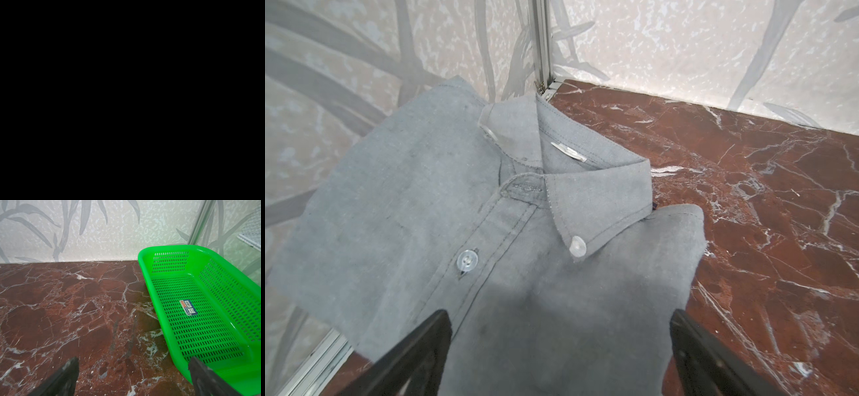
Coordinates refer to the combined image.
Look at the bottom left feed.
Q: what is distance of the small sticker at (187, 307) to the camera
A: 33.0 centimeters
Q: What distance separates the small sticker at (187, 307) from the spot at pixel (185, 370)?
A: 21.5 centimeters
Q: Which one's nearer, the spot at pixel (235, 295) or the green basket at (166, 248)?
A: the spot at pixel (235, 295)
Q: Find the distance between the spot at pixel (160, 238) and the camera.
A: 48.4 centimeters
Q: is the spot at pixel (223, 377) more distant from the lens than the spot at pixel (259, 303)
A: no
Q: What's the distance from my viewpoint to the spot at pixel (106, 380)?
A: 22.3 centimeters
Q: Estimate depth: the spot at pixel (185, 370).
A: 15.1 centimeters
